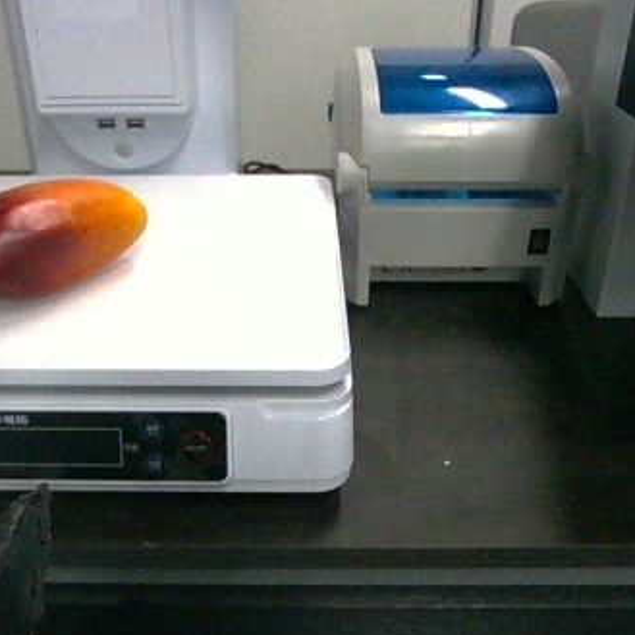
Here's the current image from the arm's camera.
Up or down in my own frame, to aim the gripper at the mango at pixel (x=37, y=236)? down
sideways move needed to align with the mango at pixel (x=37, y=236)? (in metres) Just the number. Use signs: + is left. +0.142
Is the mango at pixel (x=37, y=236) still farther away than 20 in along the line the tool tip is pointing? No.
